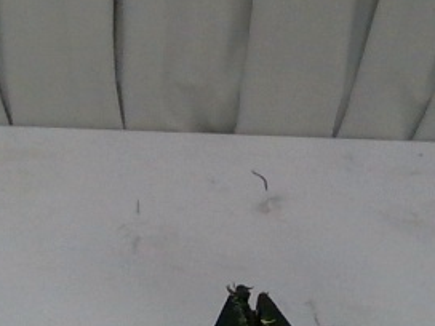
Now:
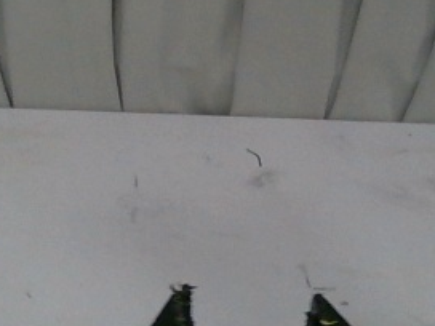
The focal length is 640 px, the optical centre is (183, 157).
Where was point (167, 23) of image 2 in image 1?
[170, 40]
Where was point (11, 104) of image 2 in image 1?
[10, 122]
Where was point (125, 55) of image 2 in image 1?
[127, 72]
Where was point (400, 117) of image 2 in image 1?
[410, 135]
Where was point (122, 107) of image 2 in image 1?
[124, 126]
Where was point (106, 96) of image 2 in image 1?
[107, 114]
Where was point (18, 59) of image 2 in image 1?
[16, 77]
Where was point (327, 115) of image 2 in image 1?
[335, 134]
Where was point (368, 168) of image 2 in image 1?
[378, 191]
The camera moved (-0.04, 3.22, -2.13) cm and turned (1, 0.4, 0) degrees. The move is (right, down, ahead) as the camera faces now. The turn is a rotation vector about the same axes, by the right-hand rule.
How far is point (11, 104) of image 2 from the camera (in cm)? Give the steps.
Match in image 1: (10, 122)
Lens distortion: small
With the camera's turn undone = (10, 122) rotated by (-1, -0.4, 0) degrees = (5, 133)
Parallax in y = 133 - 104 = 29 px
Pixels from centre = 133 - 157 = -24 px
Depth = (focal length × move down - pixels from centre × move ahead) / parallax = (640 × 3.22 - (-24) × (-2.13)) / 29 = (2060.8 - 51.12) / 29 = 2009.68 / 29 = 69.3 cm
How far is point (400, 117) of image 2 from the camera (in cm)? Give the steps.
Match in image 1: (410, 135)
Lens distortion: small
With the camera's turn undone = (410, 135) rotated by (-1, -0.4, 0) degrees = (405, 146)
Parallax in y = 146 - 117 = 29 px
Pixels from centre = 146 - 157 = -11 px
Depth = (focal length × move down - pixels from centre × move ahead) / parallax = (640 × 3.22 - (-11) × (-2.13)) / 29 = (2060.8 - 23.43) / 29 = 2037.37 / 29 = 70.3 cm
